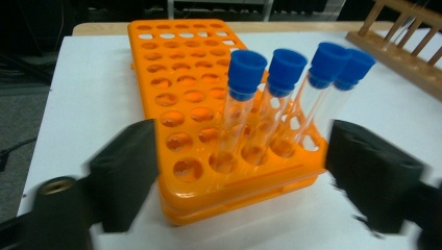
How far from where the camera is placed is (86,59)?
0.286 m

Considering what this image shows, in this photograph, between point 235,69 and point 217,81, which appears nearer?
point 235,69

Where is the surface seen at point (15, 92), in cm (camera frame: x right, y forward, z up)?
(-99.0, 108.0, 16.1)

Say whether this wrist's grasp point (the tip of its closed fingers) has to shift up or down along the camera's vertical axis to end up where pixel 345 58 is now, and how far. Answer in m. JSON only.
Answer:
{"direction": "up", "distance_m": 0.038}

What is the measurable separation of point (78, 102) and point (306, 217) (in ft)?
0.790

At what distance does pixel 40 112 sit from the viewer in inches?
40.51

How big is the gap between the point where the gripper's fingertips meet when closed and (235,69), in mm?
36

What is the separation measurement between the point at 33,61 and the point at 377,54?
1.466 m

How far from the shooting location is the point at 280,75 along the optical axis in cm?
10.4

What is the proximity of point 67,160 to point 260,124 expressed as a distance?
16.1 cm

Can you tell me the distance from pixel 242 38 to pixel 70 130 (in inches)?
11.63

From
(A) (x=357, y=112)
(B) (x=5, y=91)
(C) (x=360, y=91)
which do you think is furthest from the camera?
(B) (x=5, y=91)

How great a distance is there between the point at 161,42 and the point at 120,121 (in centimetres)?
9.6

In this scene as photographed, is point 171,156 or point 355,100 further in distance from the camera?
point 355,100

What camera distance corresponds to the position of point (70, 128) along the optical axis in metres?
0.208

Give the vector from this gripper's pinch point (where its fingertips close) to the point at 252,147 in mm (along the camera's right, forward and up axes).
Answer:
(10, 29, -6)

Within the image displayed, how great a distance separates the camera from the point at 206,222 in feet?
0.539

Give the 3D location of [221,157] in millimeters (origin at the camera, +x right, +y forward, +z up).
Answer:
(0, 141, -20)

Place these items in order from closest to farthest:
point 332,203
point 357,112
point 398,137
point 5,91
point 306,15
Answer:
point 332,203 < point 398,137 < point 357,112 < point 5,91 < point 306,15

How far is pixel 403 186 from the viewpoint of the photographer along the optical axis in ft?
0.202

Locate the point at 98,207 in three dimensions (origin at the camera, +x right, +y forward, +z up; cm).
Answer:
(-3.5, 6.4, -2.4)

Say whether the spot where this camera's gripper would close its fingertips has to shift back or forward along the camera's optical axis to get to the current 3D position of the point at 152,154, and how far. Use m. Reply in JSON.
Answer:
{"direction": "back", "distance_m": 0.027}

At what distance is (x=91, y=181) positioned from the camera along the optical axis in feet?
0.204

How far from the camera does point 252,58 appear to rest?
0.100 meters

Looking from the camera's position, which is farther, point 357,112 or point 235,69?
point 357,112

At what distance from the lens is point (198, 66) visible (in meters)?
0.228

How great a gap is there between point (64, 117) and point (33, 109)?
1.088 meters
